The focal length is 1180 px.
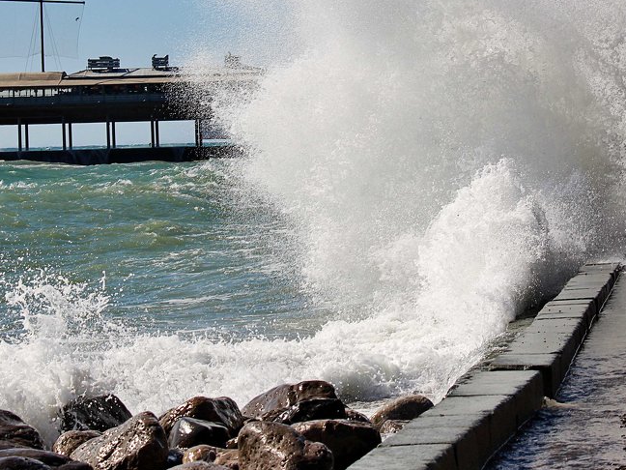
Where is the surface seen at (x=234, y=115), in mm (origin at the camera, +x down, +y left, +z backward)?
(-2202, 1454, -21671)

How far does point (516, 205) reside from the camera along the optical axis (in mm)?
9132

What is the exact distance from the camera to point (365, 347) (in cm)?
730

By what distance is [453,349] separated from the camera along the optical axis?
7018mm

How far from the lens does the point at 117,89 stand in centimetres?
5377

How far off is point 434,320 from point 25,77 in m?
51.5

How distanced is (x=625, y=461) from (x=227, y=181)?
71.2ft

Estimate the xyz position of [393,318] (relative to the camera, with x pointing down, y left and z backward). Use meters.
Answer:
(0.58, -0.56, -8.17)

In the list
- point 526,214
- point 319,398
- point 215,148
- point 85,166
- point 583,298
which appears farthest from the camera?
point 215,148

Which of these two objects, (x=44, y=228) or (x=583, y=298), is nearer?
(x=583, y=298)

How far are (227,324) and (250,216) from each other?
1090 centimetres

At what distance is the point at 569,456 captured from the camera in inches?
159

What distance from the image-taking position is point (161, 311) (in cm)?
1057

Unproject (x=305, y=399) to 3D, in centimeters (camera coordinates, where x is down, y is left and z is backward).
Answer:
(80, 4, -573)

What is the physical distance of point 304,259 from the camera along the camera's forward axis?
41.9ft

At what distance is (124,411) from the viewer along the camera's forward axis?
6516 millimetres

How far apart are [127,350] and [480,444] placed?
409 cm

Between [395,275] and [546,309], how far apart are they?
4.05 meters

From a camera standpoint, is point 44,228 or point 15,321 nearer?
point 15,321

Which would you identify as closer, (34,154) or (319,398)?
(319,398)

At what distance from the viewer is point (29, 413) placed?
265 inches

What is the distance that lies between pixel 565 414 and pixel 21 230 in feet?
50.8

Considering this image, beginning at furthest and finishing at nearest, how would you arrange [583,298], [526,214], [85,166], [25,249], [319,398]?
[85,166]
[25,249]
[526,214]
[583,298]
[319,398]
